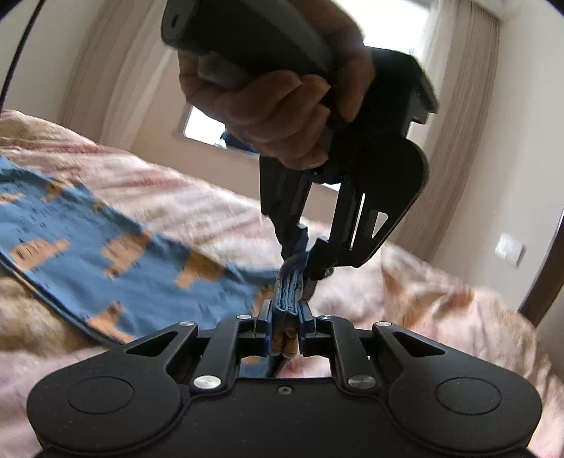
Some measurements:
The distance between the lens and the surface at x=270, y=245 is 337 mm.
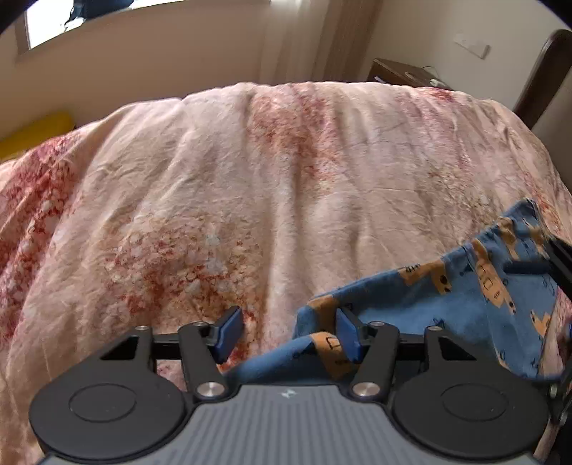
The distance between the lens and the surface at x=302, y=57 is 1087 mm.
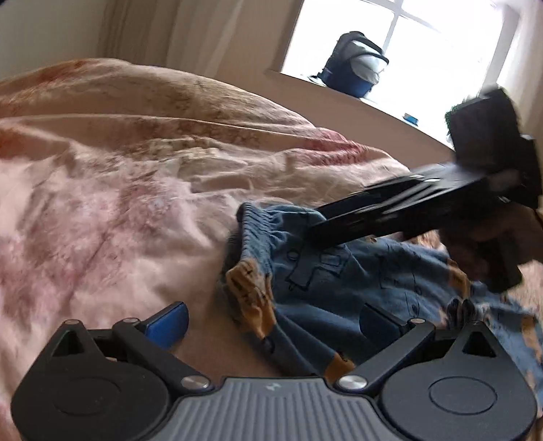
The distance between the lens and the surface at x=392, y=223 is 155 mm.
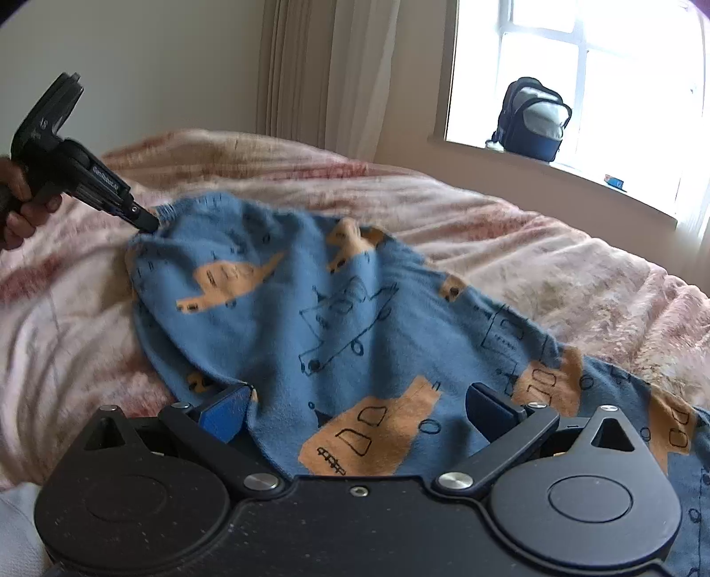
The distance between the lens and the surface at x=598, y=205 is 1049 mm.
